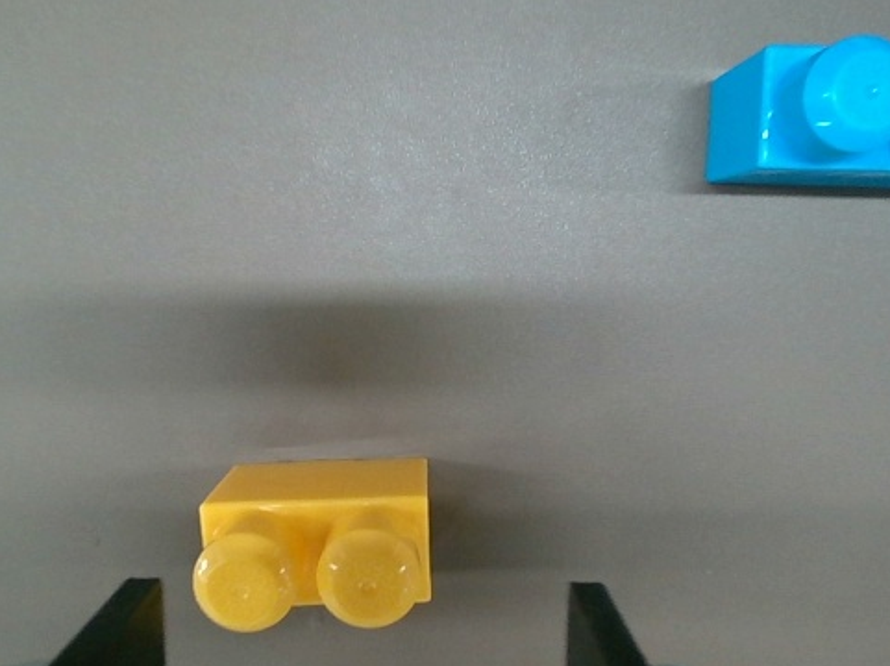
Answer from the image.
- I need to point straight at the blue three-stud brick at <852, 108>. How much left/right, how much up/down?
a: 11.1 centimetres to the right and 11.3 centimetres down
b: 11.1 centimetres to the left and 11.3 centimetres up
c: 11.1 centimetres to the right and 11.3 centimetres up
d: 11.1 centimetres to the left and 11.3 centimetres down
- c
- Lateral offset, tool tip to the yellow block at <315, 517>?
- 1.6 centimetres to the left
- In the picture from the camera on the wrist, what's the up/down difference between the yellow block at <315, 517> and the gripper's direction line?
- 0.8 centimetres up
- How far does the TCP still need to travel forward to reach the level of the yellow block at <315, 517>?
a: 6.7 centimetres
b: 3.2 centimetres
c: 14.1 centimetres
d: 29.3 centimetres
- b
